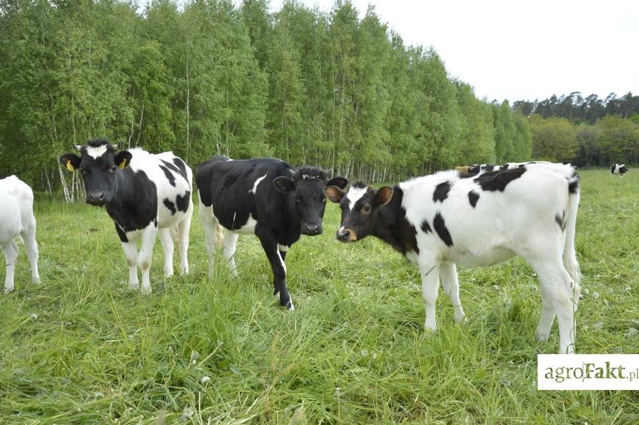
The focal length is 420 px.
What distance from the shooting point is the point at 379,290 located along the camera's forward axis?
6102 millimetres

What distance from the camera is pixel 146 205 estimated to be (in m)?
6.35

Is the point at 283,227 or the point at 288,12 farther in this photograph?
the point at 288,12

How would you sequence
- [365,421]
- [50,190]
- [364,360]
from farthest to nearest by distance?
1. [50,190]
2. [364,360]
3. [365,421]

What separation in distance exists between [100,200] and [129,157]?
771 millimetres

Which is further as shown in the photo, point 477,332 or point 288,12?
point 288,12

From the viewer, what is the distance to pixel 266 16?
29265 mm

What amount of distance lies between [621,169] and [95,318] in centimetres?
4804

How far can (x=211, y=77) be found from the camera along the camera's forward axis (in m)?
22.4

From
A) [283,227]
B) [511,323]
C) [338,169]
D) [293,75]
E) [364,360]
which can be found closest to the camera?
[364,360]

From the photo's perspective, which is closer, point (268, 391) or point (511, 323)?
point (268, 391)

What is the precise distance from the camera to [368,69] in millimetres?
32442

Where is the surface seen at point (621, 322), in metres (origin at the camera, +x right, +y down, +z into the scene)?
(3.32, 1.21, 4.70)

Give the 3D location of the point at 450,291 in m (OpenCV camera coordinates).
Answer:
(1.53, 0.92, 4.96)

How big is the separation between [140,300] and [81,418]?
224 cm

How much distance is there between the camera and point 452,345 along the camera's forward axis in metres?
3.70

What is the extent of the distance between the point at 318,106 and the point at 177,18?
12276 mm

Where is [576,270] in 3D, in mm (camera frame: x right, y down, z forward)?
(2532, 575, 4200)

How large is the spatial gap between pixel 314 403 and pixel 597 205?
52.5 ft

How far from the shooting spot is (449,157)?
155 ft

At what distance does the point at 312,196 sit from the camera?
17.9 ft

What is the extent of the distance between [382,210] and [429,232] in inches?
28.2

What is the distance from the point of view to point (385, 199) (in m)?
5.10
